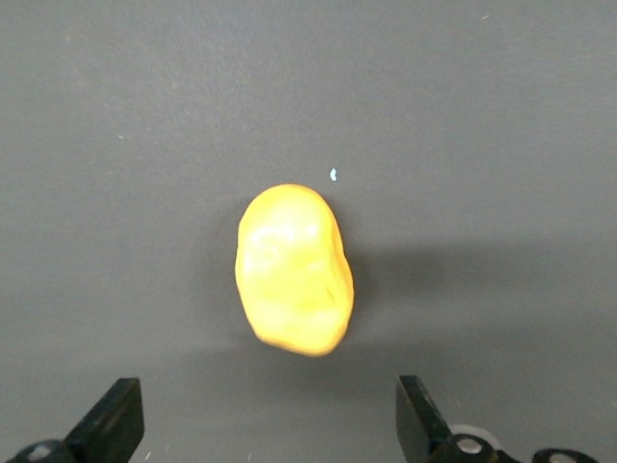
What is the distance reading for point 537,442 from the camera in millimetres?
285

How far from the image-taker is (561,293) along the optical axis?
27.3cm

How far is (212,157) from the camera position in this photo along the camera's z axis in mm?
259

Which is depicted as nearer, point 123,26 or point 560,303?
point 123,26

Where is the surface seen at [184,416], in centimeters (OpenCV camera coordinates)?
(-8.1, 12.1, 27.9)

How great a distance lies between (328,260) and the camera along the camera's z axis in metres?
0.212

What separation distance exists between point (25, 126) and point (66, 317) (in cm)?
11.9

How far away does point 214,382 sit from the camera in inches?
10.87

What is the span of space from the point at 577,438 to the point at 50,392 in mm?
346

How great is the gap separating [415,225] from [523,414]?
145mm

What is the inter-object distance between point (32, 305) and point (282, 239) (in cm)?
17.7

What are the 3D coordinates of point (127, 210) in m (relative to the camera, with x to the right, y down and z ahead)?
(-0.110, -0.013, 0.262)

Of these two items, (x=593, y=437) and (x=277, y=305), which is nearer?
(x=277, y=305)

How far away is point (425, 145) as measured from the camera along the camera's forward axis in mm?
260

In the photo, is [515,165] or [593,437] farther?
[593,437]

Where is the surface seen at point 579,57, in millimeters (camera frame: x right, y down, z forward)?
(157, -100, 256)

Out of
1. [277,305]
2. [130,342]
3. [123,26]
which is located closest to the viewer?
[277,305]

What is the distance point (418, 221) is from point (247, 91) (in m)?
0.128

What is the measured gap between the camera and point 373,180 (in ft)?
0.861

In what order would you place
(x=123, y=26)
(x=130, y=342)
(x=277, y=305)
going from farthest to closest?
1. (x=130, y=342)
2. (x=123, y=26)
3. (x=277, y=305)

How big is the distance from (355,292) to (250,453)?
5.07 inches

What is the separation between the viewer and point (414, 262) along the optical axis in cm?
26.9

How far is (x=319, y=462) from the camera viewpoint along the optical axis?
0.284 m
